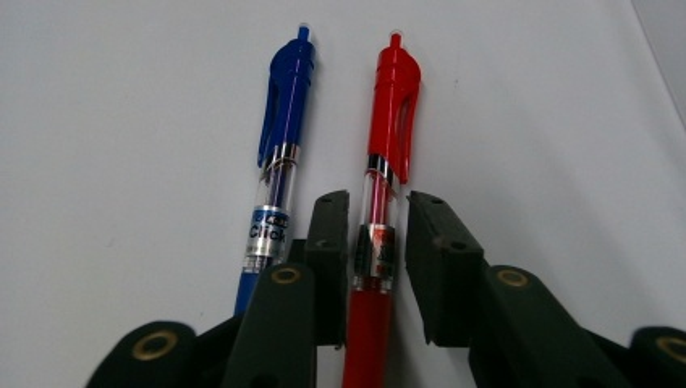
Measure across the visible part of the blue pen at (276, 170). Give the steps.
Real size ≈ 1.2 cm
Edge pixels: (258, 168), (295, 173)
Apparent size = √((295 − 258)² + (173 − 168)²) = 37 px
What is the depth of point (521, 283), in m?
0.063
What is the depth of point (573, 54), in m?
0.133
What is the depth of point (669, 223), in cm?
11.0
